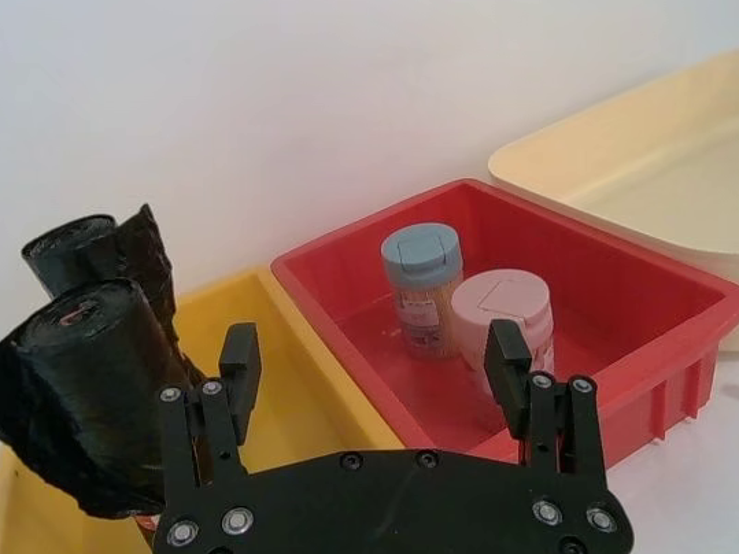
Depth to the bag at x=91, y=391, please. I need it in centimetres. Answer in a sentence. The distance between the lens and the bag at x=91, y=391 is 18.3 cm.
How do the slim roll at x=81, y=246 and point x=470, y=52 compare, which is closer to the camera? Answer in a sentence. Comparing how far the slim roll at x=81, y=246 and point x=470, y=52 are from the camera, the nearer is the slim roll at x=81, y=246.
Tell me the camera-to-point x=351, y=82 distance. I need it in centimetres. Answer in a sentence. In camera coordinates, point x=351, y=82 has a depth of 44.7 cm.
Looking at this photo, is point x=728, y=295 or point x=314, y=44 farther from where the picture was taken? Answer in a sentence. Seen from the camera, of point x=728, y=295 and point x=314, y=44 the further one is point x=314, y=44.
